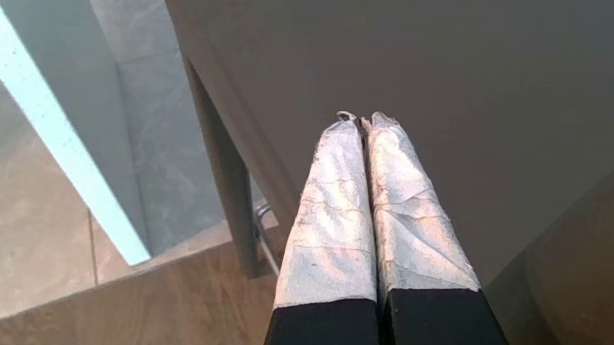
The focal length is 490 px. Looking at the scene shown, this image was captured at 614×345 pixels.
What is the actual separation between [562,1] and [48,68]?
555mm

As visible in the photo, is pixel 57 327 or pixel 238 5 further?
pixel 57 327

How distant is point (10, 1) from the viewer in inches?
20.26

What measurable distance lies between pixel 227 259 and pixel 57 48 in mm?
446

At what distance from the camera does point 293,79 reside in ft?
1.119

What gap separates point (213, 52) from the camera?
364mm

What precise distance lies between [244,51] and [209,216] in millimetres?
637

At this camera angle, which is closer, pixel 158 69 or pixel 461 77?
pixel 461 77

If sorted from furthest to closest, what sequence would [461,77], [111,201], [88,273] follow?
1. [88,273]
2. [111,201]
3. [461,77]

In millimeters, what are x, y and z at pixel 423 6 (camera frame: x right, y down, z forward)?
(92, -132, 380)

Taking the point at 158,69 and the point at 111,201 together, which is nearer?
the point at 111,201

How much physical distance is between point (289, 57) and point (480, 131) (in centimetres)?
14.3

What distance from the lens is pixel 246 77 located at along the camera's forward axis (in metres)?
0.348

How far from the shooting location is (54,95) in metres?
0.575

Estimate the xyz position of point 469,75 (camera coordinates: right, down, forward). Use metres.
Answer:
(0.113, -0.068, 0.335)

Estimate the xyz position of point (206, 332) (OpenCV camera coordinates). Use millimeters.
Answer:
(-166, 264, 814)

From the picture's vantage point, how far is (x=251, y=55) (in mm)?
357

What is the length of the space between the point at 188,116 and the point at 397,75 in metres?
0.865

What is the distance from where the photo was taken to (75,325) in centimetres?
82.5

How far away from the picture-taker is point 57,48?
2.173 feet

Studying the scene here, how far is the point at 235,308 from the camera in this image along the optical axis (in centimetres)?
83.8

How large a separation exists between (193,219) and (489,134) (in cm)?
73.2

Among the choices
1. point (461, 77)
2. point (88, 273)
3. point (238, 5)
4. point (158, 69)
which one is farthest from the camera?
point (158, 69)
